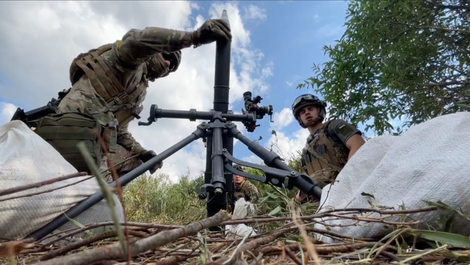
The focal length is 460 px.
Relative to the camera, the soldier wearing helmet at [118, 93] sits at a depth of 254.8 centimetres.
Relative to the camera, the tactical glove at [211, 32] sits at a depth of 226.4 centimetres.
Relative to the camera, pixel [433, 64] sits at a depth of 353.4 centimetres.
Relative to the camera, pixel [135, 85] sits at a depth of 273.8 centimetres.
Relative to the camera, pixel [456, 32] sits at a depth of 348.7 centimetres.
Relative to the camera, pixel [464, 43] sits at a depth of 336.6 centimetres.
